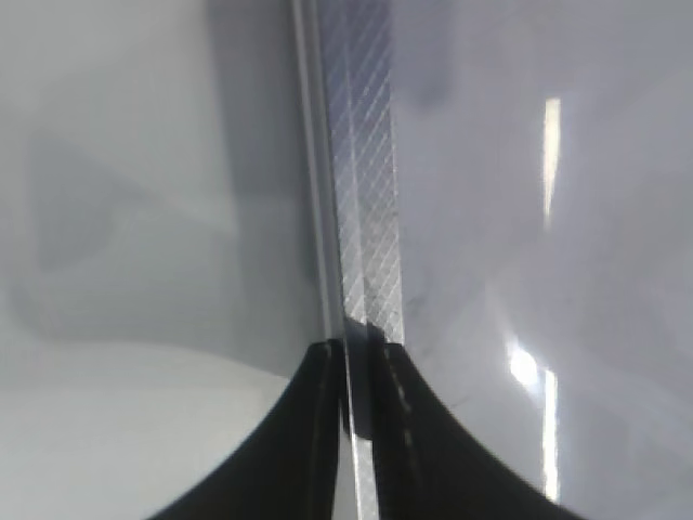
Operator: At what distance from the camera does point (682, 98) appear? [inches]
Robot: 5.6 inches
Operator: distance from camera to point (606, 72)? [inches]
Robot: 5.2 inches
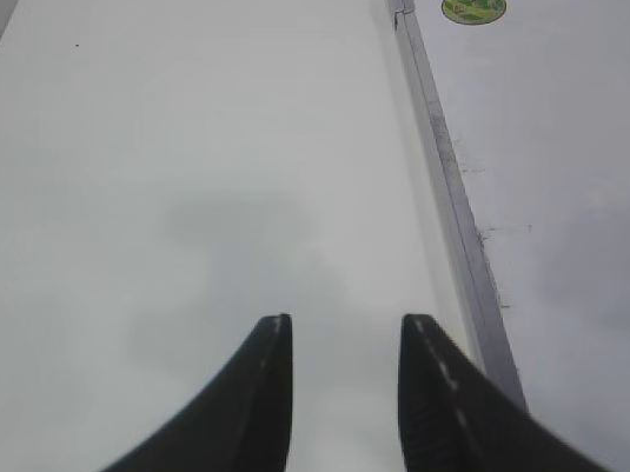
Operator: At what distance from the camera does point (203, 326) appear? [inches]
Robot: 14.2 inches
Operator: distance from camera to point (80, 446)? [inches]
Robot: 12.8 inches
